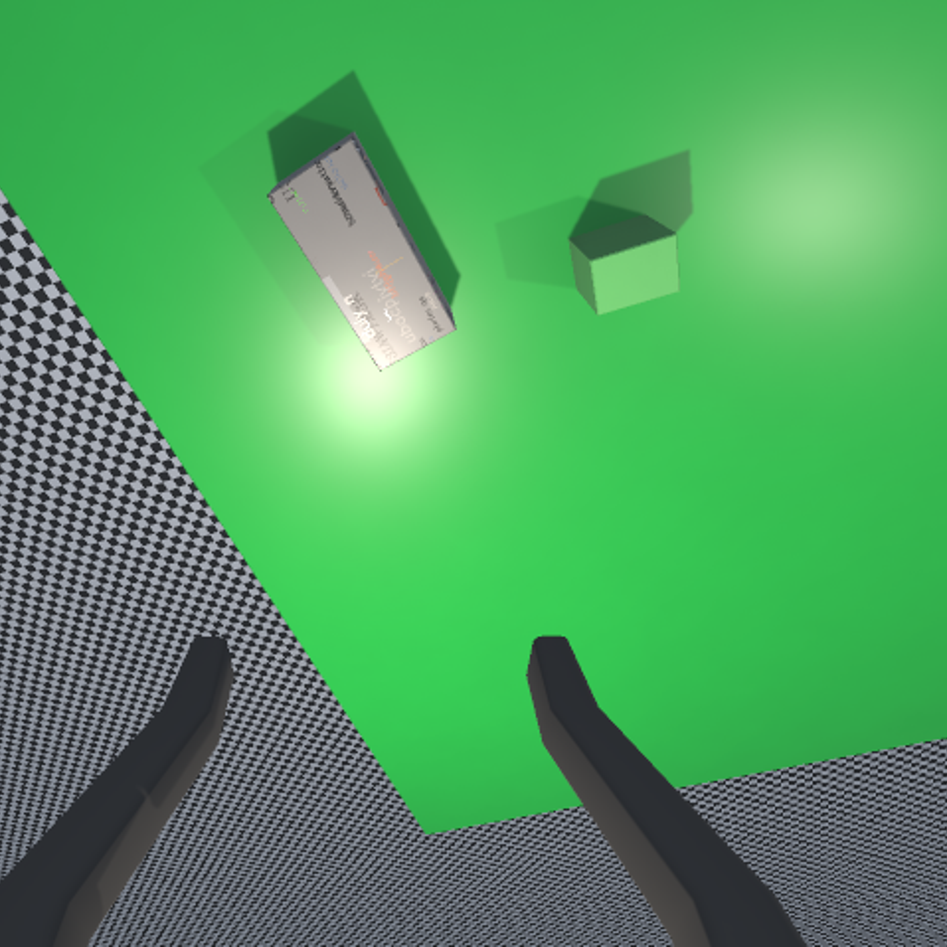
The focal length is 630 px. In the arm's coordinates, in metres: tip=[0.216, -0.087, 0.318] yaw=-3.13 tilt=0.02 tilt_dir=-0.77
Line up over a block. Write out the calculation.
Block: pixel (625, 263)
Going straight down, the gripper lands at: (384, 292)
Offset right in the picture ≈ 0.124 m
Offset up in the picture ≈ 0.019 m
Picture right, in the arm's axes = (cos(yaw), sin(yaw)) = (cos(-3.13), sin(-3.13)) = (-1.000, -0.012)
Picture up, in the arm's axes = (-sin(yaw), cos(yaw)) = (0.012, -1.000)
Move = offset right × picture right + offset up × picture up = 0.124 × (-1.000, -0.012) + 0.019 × (0.012, -1.000) = (-0.124, -0.020) m
Goal = tip + move = (0.216, -0.087) + (-0.124, -0.020) = (0.092, -0.107) m
Distance to move = √((-0.124)² + (-0.020)²) = 0.126 m
Lined up to begin with (within 0.02 m)? 0.126 ≥ 0.02, so no
